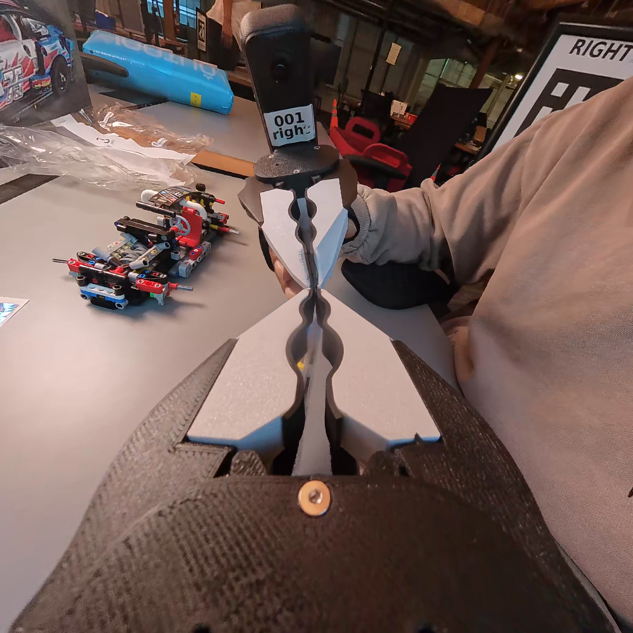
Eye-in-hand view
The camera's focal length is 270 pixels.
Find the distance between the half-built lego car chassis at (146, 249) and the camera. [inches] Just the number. 11.4
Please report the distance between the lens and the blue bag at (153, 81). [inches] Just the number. 31.2
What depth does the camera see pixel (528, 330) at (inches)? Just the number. 9.8
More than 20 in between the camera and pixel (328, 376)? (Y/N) N
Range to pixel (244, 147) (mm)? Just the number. 673
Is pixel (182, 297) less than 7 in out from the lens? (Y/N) N
